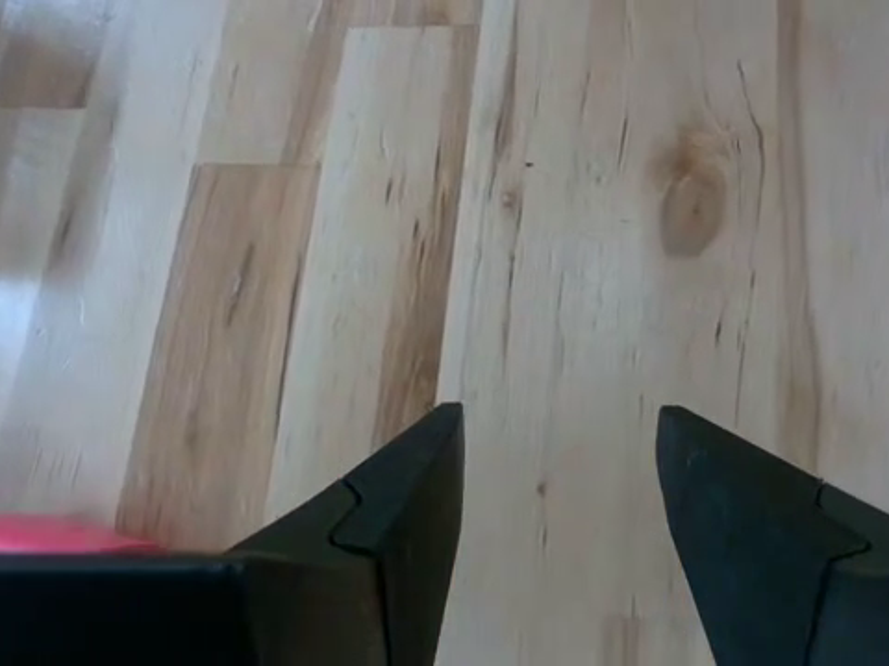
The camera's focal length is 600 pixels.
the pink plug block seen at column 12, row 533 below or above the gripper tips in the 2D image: below
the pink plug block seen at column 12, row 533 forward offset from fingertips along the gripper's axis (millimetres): 22
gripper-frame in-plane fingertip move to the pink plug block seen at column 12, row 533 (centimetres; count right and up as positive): (-13.0, -3.9)
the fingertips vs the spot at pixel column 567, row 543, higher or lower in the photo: higher
